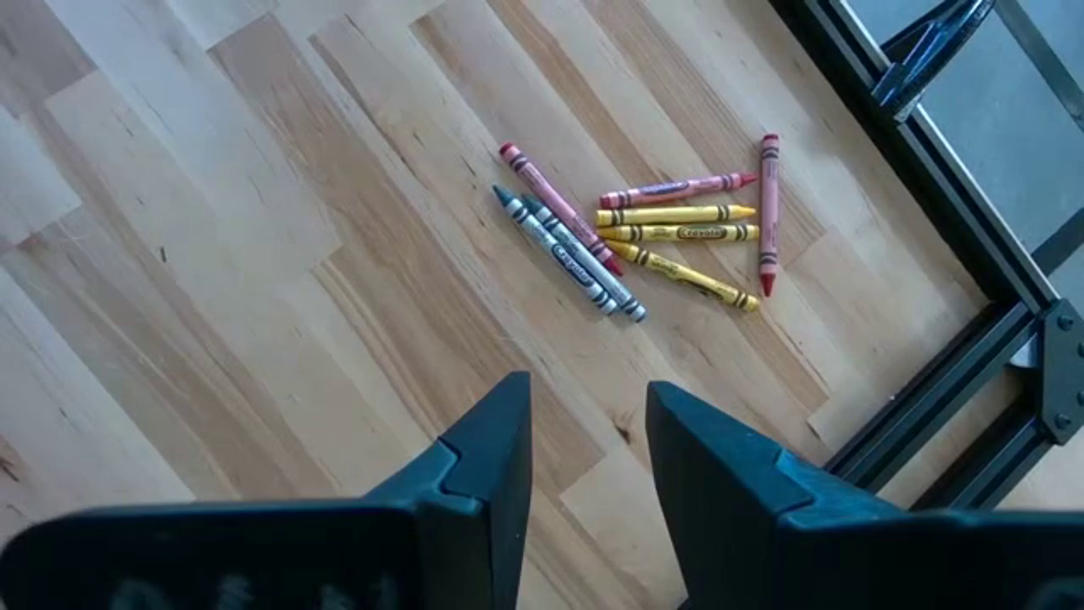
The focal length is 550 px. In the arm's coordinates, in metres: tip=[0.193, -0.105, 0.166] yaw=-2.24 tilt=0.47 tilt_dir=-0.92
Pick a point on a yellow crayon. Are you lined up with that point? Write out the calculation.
Yellow crayon: at (739, 299)
Spot straight below the gripper: (527, 374)
Offset right in the image ~ 0.115 m
Offset up in the image ~ 0.041 m
Image right, in the arm's axes = (cos(yaw), sin(yaw)) = (cos(-2.24), sin(-2.24)) = (-0.620, -0.784)
Image up, in the arm's axes = (-sin(yaw), cos(yaw)) = (0.784, -0.620)
Move = offset right * image right + offset up * image up = 0.115 * (-0.620, -0.784) + 0.041 * (0.784, -0.620) = (-0.039, -0.116) m
New position = tip + move = (0.193, -0.105) + (-0.039, -0.116) = (0.154, -0.221) m
Distance to move = sqrt((-0.039)**2 + (-0.116)**2) = 0.122 m
Lined up (within 0.02 m)? 0.122 >= 0.02, so no
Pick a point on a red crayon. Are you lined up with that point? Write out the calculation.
Red crayon: at (514, 155)
Spot straight below the gripper: (527, 374)
Offset right in the image ~ -0.010 m
Offset up in the image ~ 0.114 m
Image right, in the arm's axes = (cos(yaw), sin(yaw)) = (cos(-2.24), sin(-2.24)) = (-0.620, -0.784)
Image up, in the arm's axes = (-sin(yaw), cos(yaw)) = (0.784, -0.620)
Move = offset right * image right + offset up * image up = -0.010 * (-0.620, -0.784) + 0.114 * (0.784, -0.620) = (0.096, -0.063) m
New position = tip + move = (0.193, -0.105) + (0.096, -0.063) = (0.289, -0.168) m
Distance to move = sqrt(0.096**2 + (-0.063)**2) = 0.115 m
Lined up (within 0.02 m)? 0.115 >= 0.02, so no
